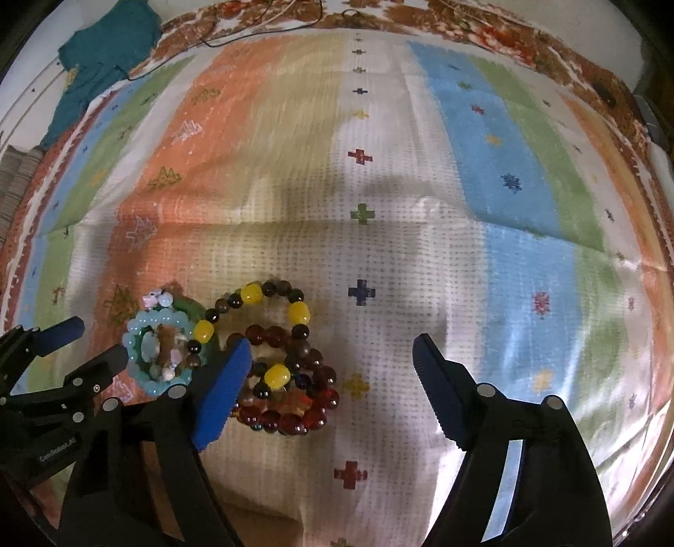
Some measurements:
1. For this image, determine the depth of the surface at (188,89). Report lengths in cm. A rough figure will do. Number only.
25
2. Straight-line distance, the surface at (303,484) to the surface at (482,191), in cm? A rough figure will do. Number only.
25
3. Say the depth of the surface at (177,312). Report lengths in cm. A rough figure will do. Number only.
15
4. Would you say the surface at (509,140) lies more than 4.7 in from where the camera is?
Yes
